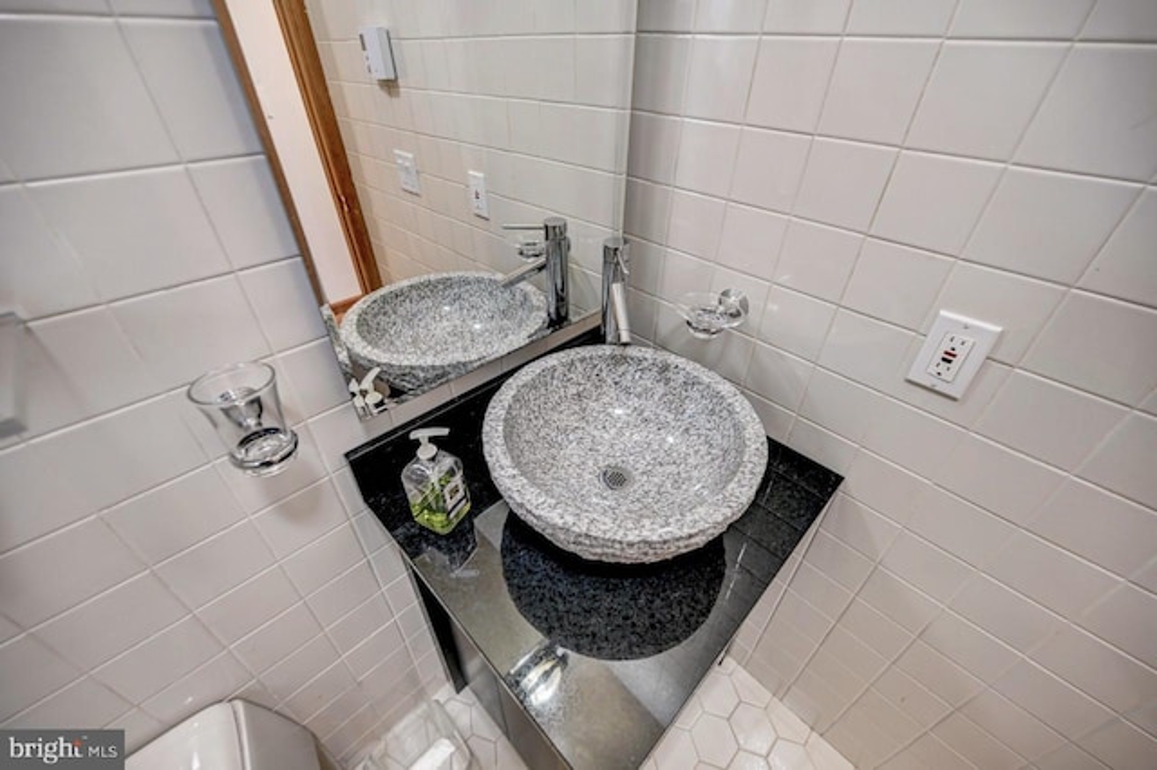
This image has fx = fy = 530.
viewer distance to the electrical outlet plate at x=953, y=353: 607 millimeters
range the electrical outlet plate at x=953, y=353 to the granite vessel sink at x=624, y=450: 436 millimeters
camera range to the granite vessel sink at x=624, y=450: 818 millimeters
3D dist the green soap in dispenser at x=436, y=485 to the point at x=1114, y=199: 751 millimeters
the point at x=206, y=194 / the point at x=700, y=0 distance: 598 millimeters
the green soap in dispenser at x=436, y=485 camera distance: 667 millimeters
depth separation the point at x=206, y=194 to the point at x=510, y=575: 166 millimeters
